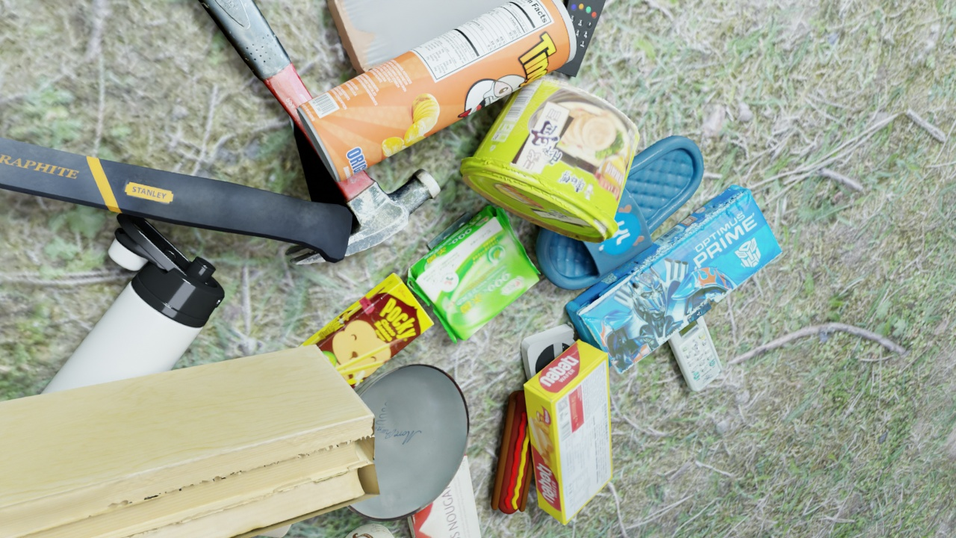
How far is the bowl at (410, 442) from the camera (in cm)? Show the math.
Edges: (409, 364), (409, 516)
Physical span ≈ 14.6 cm
Span in pixels = 516 − 364 = 152 px
Focal length ≈ 690 px
Depth = focal length × physical span ÷ span in pixels = 690 × 14.6 ÷ 152 = 66.3 cm
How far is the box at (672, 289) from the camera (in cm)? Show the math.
Edges: (585, 341), (762, 213)
Physical span ≈ 23.9 cm
Span in pixels = √((762 − 585)² + (341 − 213)²) = 218 px
Depth = focal length × physical span ÷ span in pixels = 690 × 23.9 ÷ 218 = 75.6 cm
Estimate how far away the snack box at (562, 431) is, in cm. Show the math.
Edges: (564, 350), (574, 516)
Physical span ≈ 18.3 cm
Span in pixels = √((574 − 564)² + (516 − 350)²) = 166 px
Depth = focal length × physical span ÷ span in pixels = 690 × 18.3 ÷ 166 = 76.1 cm
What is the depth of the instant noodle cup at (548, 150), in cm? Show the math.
Edges: (464, 158), (614, 233)
Physical span ≈ 14.5 cm
Span in pixels = √((614 − 464)² + (233 − 158)²) = 168 px
Depth = focal length × physical span ÷ span in pixels = 690 × 14.5 ÷ 168 = 59.6 cm
